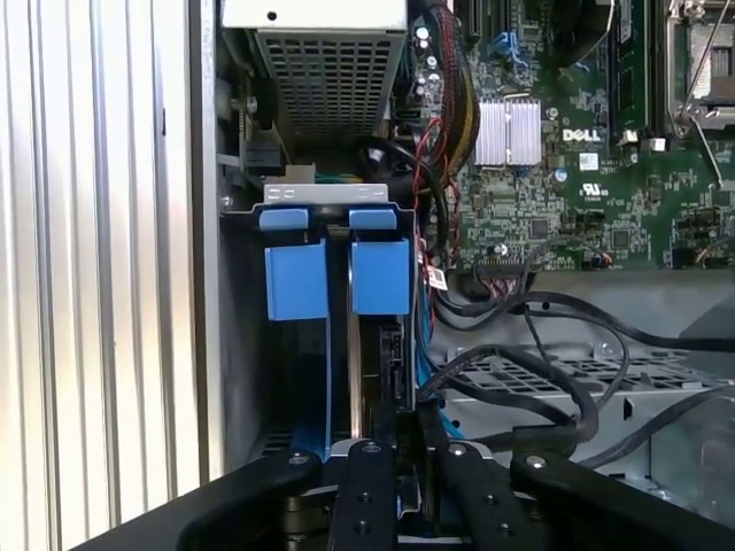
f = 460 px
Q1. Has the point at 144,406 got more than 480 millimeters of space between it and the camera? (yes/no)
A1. No

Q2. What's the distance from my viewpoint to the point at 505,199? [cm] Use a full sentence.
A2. Along the camera's viewing axis, the point at 505,199 is 30.7 centimeters out.

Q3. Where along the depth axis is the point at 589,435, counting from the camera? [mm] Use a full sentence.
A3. The z-distance from the camera to the point at 589,435 is 209 millimeters.

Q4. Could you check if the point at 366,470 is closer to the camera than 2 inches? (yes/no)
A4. No

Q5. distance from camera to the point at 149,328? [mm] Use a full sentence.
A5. In camera coordinates, the point at 149,328 has a depth of 301 millimeters.

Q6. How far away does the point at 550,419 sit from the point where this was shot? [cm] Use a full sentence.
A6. The point at 550,419 has a depth from the camera of 21.5 centimeters.

